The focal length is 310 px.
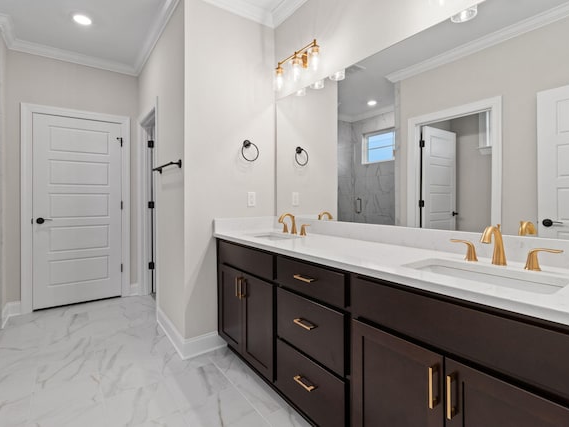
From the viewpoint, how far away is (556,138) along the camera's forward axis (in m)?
1.19

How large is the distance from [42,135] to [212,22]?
2162 millimetres

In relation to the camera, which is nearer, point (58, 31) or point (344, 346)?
point (344, 346)

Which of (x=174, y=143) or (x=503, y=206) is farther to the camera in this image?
(x=174, y=143)

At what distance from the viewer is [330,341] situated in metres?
1.32

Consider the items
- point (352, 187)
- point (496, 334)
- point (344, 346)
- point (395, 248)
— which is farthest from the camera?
point (352, 187)

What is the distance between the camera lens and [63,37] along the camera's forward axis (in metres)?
2.90

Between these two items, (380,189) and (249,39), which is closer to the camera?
(380,189)

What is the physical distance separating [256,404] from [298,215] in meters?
1.31

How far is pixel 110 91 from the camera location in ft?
11.3

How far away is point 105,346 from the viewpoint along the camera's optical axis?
237 centimetres

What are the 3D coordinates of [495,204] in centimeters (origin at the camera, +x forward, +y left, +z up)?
(138, -91, 4)

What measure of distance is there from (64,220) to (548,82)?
391 cm

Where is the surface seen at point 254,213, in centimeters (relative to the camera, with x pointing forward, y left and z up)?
(251, 24, 0)

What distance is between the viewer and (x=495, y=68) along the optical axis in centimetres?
134

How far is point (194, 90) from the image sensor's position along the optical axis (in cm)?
221

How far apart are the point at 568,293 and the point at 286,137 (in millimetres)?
2018

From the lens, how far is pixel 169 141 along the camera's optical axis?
2.50m

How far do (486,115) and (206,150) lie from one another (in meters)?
1.70

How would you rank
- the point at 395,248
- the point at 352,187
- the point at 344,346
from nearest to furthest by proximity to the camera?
the point at 344,346 < the point at 395,248 < the point at 352,187

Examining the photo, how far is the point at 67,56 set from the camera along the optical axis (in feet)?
10.4

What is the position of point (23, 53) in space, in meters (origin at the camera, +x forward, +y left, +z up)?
(3.02, 2.56, 1.57)

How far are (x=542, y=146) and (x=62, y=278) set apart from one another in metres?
3.99
